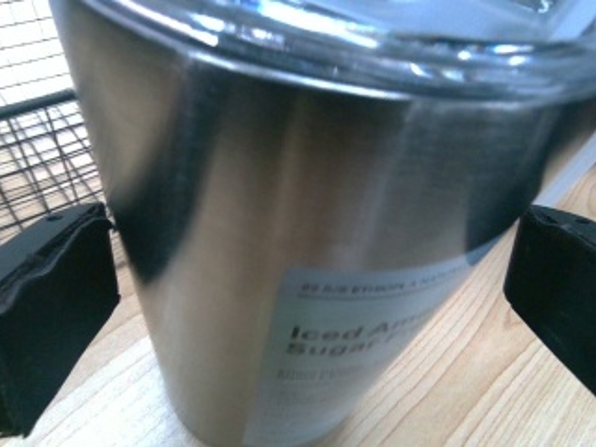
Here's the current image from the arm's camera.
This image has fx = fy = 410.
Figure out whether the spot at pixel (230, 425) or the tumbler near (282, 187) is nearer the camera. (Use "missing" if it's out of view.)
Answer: the tumbler near (282, 187)
